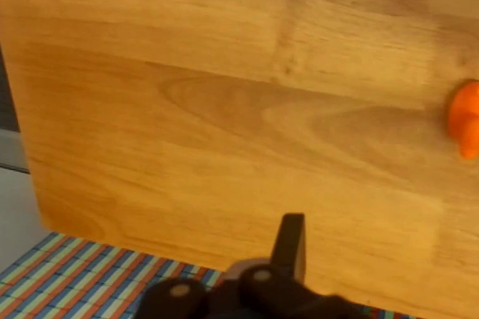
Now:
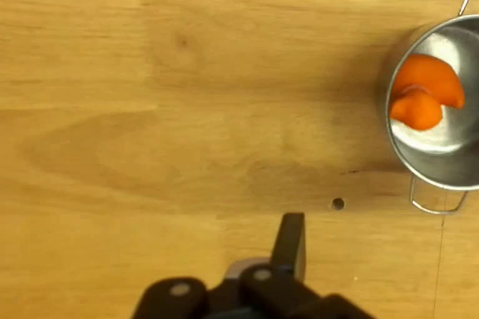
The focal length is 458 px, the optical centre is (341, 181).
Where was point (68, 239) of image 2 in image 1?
[324, 192]
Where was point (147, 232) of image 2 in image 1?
[384, 200]
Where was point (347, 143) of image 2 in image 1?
out of view
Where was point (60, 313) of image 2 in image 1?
hidden
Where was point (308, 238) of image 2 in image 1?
out of view
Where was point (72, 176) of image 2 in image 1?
[341, 148]
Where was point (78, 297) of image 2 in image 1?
[317, 235]
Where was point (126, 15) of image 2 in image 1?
[424, 34]
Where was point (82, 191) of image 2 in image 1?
[346, 161]
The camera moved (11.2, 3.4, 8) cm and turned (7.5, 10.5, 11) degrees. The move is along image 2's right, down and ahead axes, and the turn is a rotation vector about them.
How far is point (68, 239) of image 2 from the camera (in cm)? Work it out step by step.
Same point in image 1: (324, 192)
Lens distortion: small
Corrected for the turn = (324, 192) rotated by (-7.5, -10.5, -11) degrees = (246, 265)
Parallax in x = 246 - 68 = 178 px
Pixels from centre = 246 - 341 = -95 px
Depth = (focal length * move right - pixels from centre * move ahead) / parallax = (458 * 11.2 - (-95) * 8) / 178 = (5129.6 - (-760)) / 178 = 5889.6 / 178 = 33.1 cm
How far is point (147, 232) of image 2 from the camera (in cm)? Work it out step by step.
Same point in image 1: (384, 200)
Lens distortion: small
Corrected for the turn = (384, 200) rotated by (-7.5, -10.5, -11) degrees = (309, 260)
Parallax in x = 309 - 147 = 162 px
Pixels from centre = 309 - 341 = -32 px
Depth = (focal length * move right - pixels from centre * move ahead) / parallax = (458 * 11.2 - (-32) * 8) / 162 = (5129.6 - (-256)) / 162 = 5385.6 / 162 = 33.2 cm
